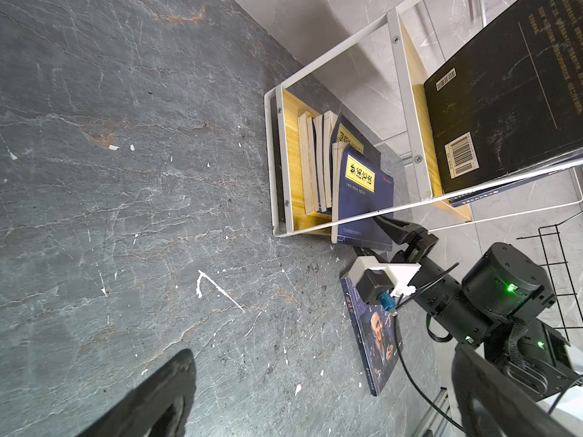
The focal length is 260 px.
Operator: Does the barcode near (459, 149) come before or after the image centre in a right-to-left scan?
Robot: before
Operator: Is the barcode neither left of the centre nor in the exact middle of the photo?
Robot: yes
